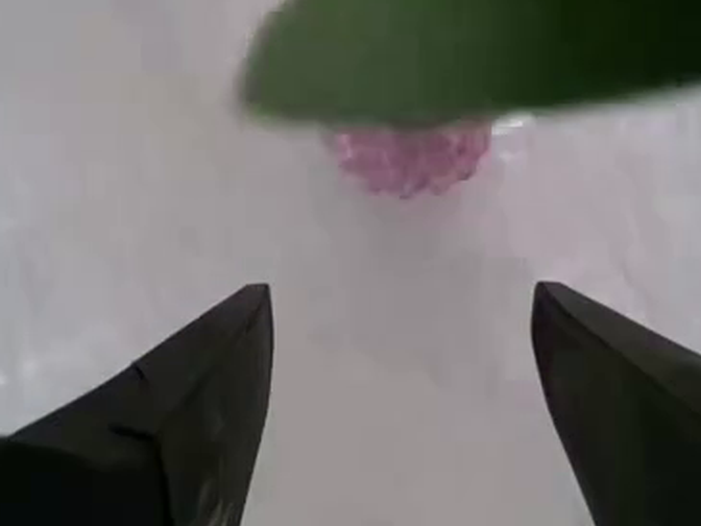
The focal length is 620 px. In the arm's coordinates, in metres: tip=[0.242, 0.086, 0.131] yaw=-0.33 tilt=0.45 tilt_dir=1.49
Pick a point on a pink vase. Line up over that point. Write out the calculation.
Pink vase: at (410, 162)
Where the gripper would land: (415, 281)
Error right in the image ~ -0.002 m
Error up in the image ~ 0.048 m
Image right, in the arm's axes = (cos(yaw), sin(yaw)) = (cos(-0.33), sin(-0.33)) = (0.946, -0.324)
Image up, in the arm's axes = (-sin(yaw), cos(yaw)) = (0.324, 0.946)
Move = error right * image right + error up * image up = -0.002 * (0.946, -0.324) + 0.048 * (0.324, 0.946) = (0.014, 0.046) m
Target = tip + move = (0.242, 0.086) + (0.014, 0.046) = (0.256, 0.132) m
Distance to move = sqrt(0.014**2 + 0.046**2) = 0.048 m
Already lined up (within 0.02 m)? 0.048 >= 0.02, so no
